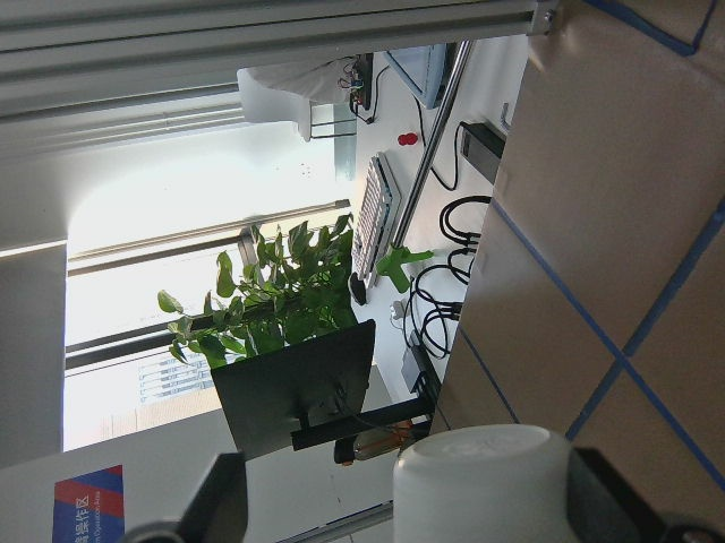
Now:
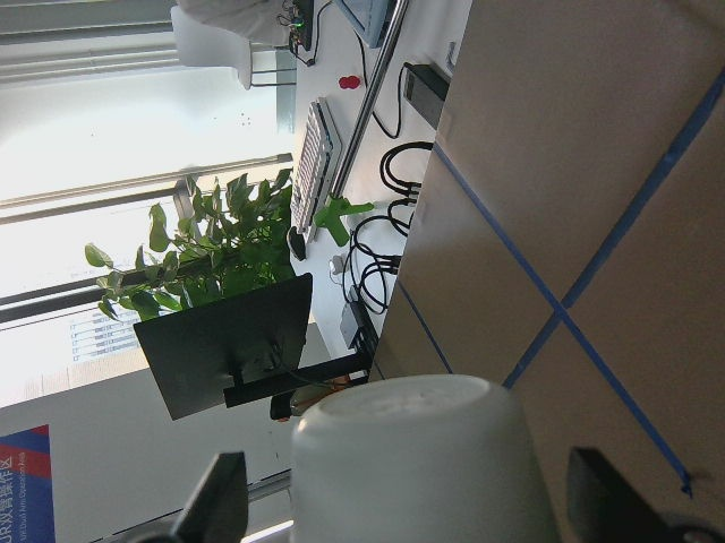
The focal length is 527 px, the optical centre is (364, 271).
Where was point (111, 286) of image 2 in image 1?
[181, 331]
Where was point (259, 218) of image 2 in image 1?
[320, 263]
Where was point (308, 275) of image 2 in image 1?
[371, 321]
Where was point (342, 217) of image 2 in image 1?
[403, 265]
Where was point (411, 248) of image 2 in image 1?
[472, 297]
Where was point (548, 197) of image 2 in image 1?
[604, 251]
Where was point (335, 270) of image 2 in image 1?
[396, 315]
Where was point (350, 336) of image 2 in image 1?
[412, 380]
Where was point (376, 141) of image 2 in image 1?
[435, 194]
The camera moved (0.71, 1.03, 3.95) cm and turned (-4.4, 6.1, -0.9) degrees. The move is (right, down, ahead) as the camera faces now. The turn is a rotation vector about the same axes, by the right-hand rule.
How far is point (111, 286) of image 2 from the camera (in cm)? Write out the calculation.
Same point in image 1: (181, 331)
Lens distortion: small
Without the rotation = (181, 331) rotated by (4.4, -6.1, 0.9) degrees = (116, 289)
Disparity in x = 116 - 111 = 5 px, too small to triangulate
Estimated depth ≈ 281.6 cm
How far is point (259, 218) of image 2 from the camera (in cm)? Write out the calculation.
Same point in image 1: (320, 263)
Lens distortion: small
Without the rotation = (320, 263) rotated by (4.4, -6.1, 0.9) degrees = (263, 221)
Disparity in x = 263 - 259 = 4 px, too small to triangulate
Estimated depth ≈ 296.9 cm
